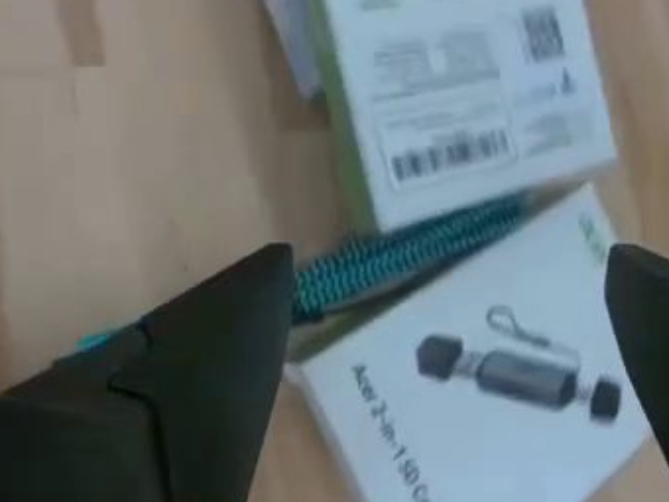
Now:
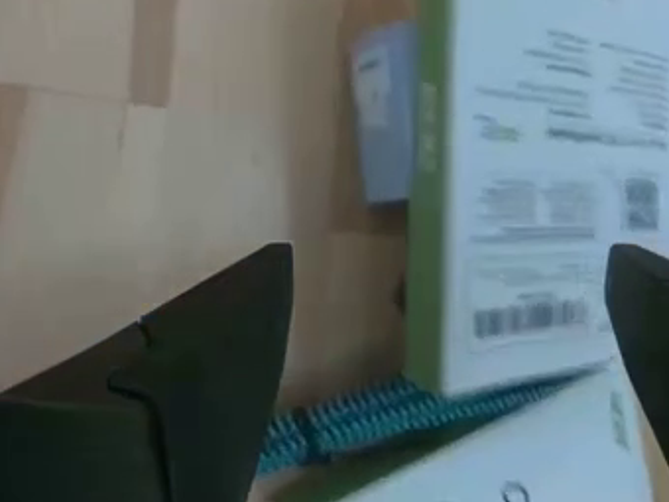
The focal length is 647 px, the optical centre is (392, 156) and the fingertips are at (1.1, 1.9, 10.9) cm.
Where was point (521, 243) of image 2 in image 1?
[424, 94]
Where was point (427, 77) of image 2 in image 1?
out of view
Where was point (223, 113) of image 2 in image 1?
[155, 55]
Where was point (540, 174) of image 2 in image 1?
[428, 30]
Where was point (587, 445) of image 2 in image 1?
[562, 264]
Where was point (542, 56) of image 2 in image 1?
out of view
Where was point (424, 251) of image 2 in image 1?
[339, 120]
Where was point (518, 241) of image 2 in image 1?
[420, 92]
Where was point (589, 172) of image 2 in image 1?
[479, 19]
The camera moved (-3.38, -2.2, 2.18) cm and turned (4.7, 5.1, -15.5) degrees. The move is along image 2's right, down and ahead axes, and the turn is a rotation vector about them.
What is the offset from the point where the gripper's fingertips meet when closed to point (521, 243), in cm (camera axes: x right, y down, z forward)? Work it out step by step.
In image 1: (424, 94)
Lens distortion: small
Corrected for the turn = (424, 94) rotated by (-4.7, -5.1, 15.5) degrees = (375, 150)
Parallax in x = 375 - 521 = -146 px
Pixels from centre = 375 - 392 = -17 px
Depth = (focal length × move right - pixels from centre × move ahead) / parallax = (647 × (-3.38) - (-17) × 2.18) / (-146) = (-2186.86 - (-37.06)) / (-146) = -2149.8 / (-146) = 14.7 cm
Right of the camera = (x - centre x) × depth / focal length = (521 - 392) × 14.7 / 647 = 2.9 cm
Down from the camera = (y - centre y) × depth / focal length = (243 - 156) × 14.7 / 647 = 2.0 cm
From the fingertips = (right, down, depth) - fingertips = (2.9, 2.0, 14.7) - (1.1, 1.9, 10.9) = (1.8, 0.1, 3.8) cm
Between the fingers? no
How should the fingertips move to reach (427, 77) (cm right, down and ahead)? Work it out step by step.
In image 1: out of view, so can't triangulate
Depth ≈ 14.4 cm
Right of the camera = (x - centre x) × depth / focal length = (427 - 392) × 14.4 / 647 = 0.8 cm
Down from the camera = (y - centre y) × depth / focal length = (77 - 156) × 14.4 / 647 = -1.8 cm
From the fingertips = (right, down, depth) - fingertips = (0.8, -1.8, 14.4) - (1.1, 1.9, 10.9) = (-0.3, -3.7, 3.5) cm
Between the fingers? no
